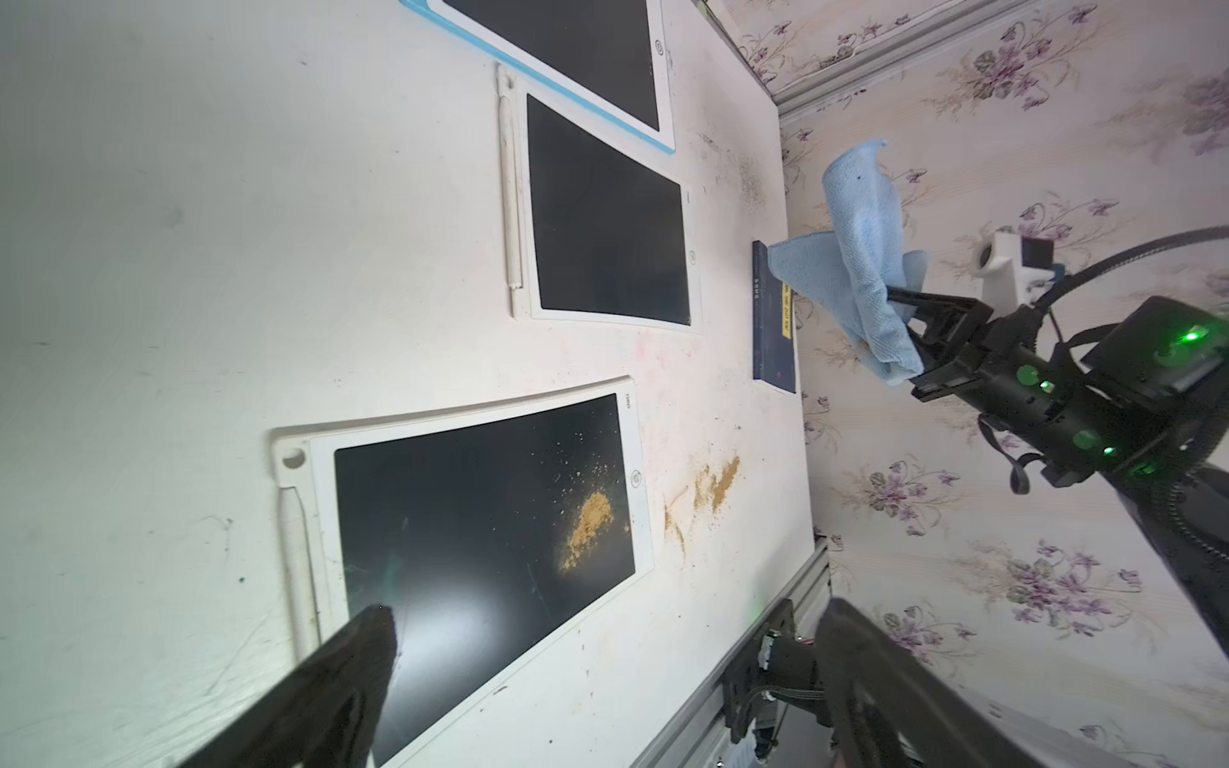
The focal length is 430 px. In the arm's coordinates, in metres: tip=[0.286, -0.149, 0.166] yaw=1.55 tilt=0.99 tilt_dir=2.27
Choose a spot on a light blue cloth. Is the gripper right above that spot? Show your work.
Light blue cloth: pixel (842, 267)
Where the gripper would land: (348, 523)
Gap right in the picture ≈ 0.360 m
Gap up in the picture ≈ 0.179 m
Picture right, in the arm's axes = (cos(yaw), sin(yaw)) = (cos(1.55), sin(1.55)) = (0.021, 1.000)
Picture up, in the arm's axes = (-sin(yaw), cos(yaw)) = (-1.000, 0.021)
Move = gap right × picture right + gap up × picture up = 0.360 × (0.021, 1.000) + 0.179 × (-1.000, 0.021) = (-0.171, 0.364) m
Goal = tip + move = (0.286, -0.149) + (-0.171, 0.364) = (0.115, 0.215) m
Distance to move = √((-0.171)² + 0.364²) = 0.402 m
Lined up (within 0.02 m)? 0.402 ≥ 0.02, so no
